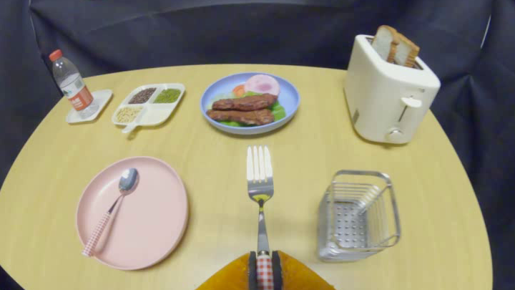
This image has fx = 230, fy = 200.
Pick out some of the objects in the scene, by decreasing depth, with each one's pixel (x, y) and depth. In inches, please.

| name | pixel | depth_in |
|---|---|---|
| white coaster | [103, 97] | 20.2 |
| blue plate | [289, 97] | 19.1 |
| white divided dish | [150, 114] | 17.9 |
| grilled meat | [250, 103] | 16.9 |
| grilled meat | [261, 117] | 16.2 |
| silver spoon | [129, 179] | 13.4 |
| white toaster | [387, 102] | 13.0 |
| pink plate | [148, 224] | 11.8 |

